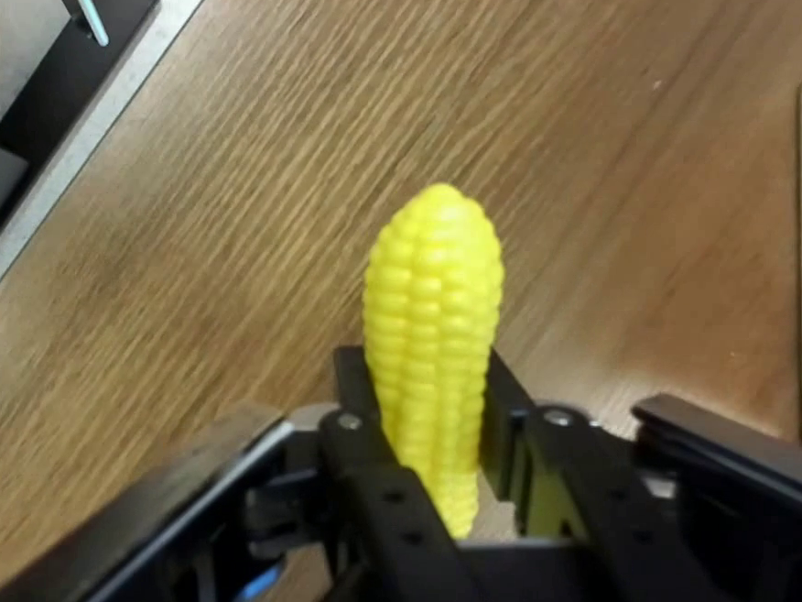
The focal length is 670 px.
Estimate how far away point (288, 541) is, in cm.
12.3
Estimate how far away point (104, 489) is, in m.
0.218
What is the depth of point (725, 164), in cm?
23.7
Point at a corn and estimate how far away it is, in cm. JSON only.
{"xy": [433, 270], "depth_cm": 14.3}
